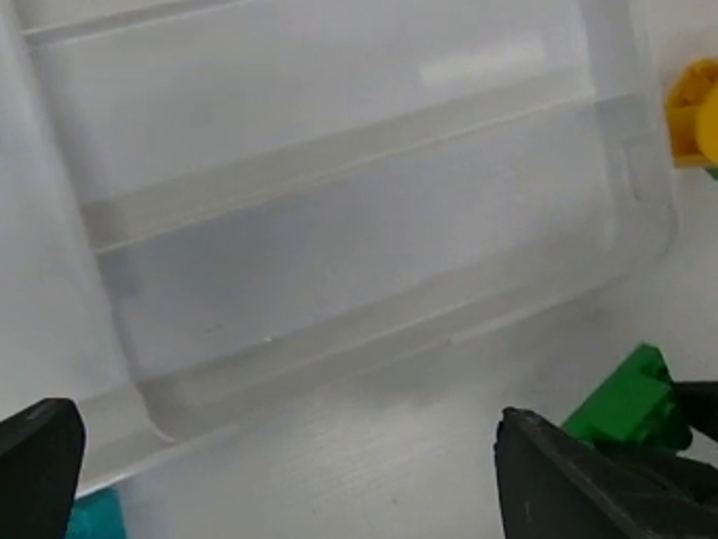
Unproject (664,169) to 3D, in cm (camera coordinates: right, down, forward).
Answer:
(14.4, -4.7, 40.3)

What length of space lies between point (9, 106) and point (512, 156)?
0.23m

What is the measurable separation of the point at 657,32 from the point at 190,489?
32.8cm

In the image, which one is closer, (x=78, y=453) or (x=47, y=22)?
(x=78, y=453)

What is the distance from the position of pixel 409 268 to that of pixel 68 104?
166 mm

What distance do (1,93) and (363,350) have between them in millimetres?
187

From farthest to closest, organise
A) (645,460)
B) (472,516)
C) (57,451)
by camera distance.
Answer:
1. (472,516)
2. (645,460)
3. (57,451)

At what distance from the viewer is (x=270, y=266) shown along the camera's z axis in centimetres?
36.2

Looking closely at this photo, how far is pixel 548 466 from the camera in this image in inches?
4.50

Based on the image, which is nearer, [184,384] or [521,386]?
[184,384]

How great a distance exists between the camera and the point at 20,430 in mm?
122

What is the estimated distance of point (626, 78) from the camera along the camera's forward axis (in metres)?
0.40

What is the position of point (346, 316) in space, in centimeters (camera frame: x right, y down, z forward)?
(-0.6, 2.2, 37.9)

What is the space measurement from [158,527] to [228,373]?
0.07 metres

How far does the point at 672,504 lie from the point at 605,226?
1.154 ft

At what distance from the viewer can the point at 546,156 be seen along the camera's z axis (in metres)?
0.42

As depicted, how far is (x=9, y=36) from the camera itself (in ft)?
1.02

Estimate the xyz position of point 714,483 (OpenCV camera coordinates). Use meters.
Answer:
(0.116, 0.070, 0.270)

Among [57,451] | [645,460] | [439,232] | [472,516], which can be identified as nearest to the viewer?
[57,451]

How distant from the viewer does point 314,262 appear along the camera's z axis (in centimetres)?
37.1

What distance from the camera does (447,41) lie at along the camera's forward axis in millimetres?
389

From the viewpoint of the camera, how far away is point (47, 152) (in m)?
0.32

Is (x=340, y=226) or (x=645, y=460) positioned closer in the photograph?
(x=645, y=460)
